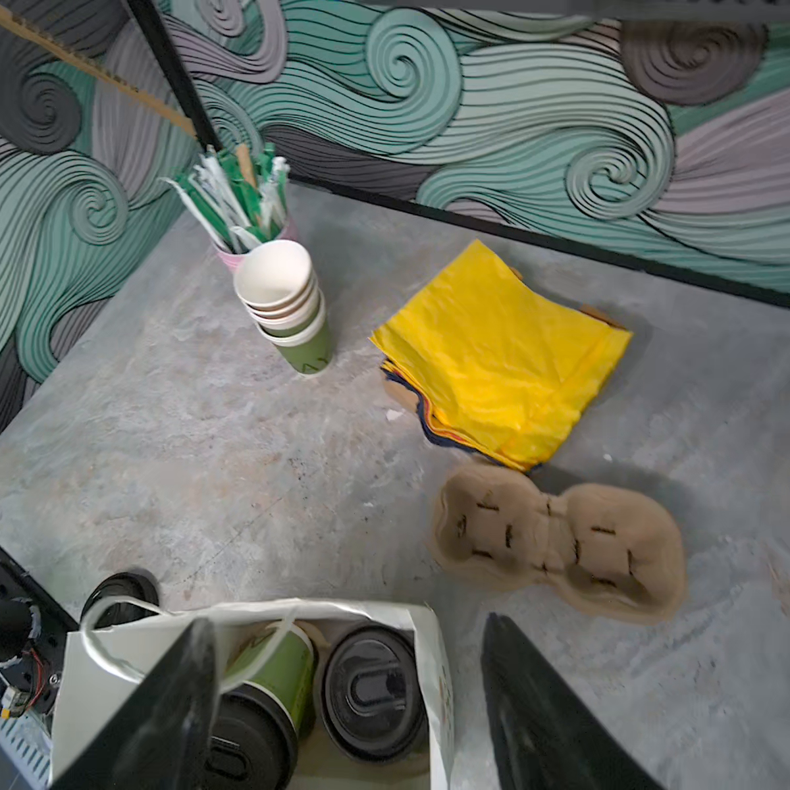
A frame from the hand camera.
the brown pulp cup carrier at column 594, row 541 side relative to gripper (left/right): right
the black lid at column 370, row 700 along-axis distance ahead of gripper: 14.2 cm
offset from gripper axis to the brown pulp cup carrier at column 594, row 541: right 24.6 cm, down 23.1 cm
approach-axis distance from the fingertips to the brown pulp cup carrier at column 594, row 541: 26.8 cm
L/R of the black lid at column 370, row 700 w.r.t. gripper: right
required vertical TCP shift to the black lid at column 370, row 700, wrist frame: down 26.2 cm
